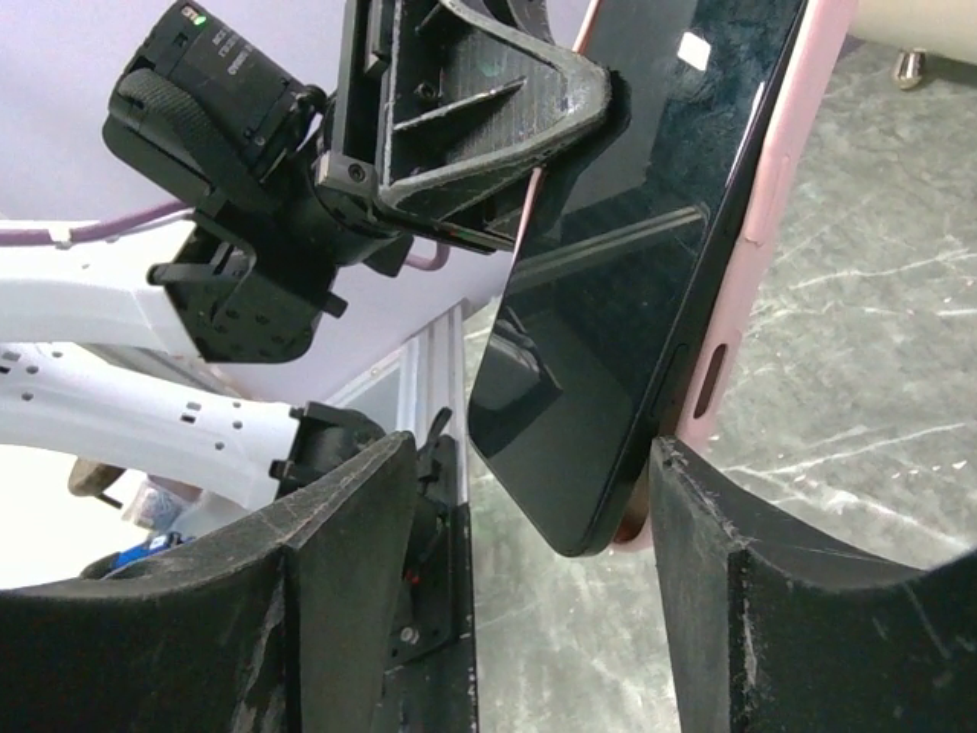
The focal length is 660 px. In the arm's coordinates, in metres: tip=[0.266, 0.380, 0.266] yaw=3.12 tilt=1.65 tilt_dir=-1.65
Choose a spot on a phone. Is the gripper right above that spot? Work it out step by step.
Phone: pixel (652, 209)
Going straight down, the gripper lands at: (569, 478)
Error right in the image ≈ 0.044 m
Error up in the image ≈ 0.033 m
Image right, in the arm's axes = (cos(yaw), sin(yaw)) = (cos(3.12), sin(3.12)) = (-1.000, 0.022)
Image up, in the arm's axes = (-sin(yaw), cos(yaw)) = (-0.022, -1.000)
Move = error right · image right + error up · image up = 0.044 · (-1.000, 0.022) + 0.033 · (-0.022, -1.000) = (-0.045, -0.032) m
Target = tip + move = (0.266, 0.380) + (-0.045, -0.032) = (0.221, 0.348) m
Length of the move = √((-0.045)² + (-0.032)²) = 0.055 m
Lined up (within 0.02 m)? 0.055 ≥ 0.02, so no
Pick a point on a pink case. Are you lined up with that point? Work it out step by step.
Pink case: pixel (759, 245)
Going straight down, the gripper lands at: (569, 478)
Error right in the image ≈ 0.062 m
Error up in the image ≈ 0.017 m
Image right, in the arm's axes = (cos(yaw), sin(yaw)) = (cos(3.12), sin(3.12)) = (-1.000, 0.022)
Image up, in the arm's axes = (-sin(yaw), cos(yaw)) = (-0.022, -1.000)
Move = error right · image right + error up · image up = 0.062 · (-1.000, 0.022) + 0.017 · (-0.022, -1.000) = (-0.062, -0.016) m
Target = tip + move = (0.266, 0.380) + (-0.062, -0.016) = (0.204, 0.364) m
Length of the move = √((-0.062)² + (-0.016)²) = 0.064 m
Lined up (within 0.02 m)? 0.064 ≥ 0.02, so no
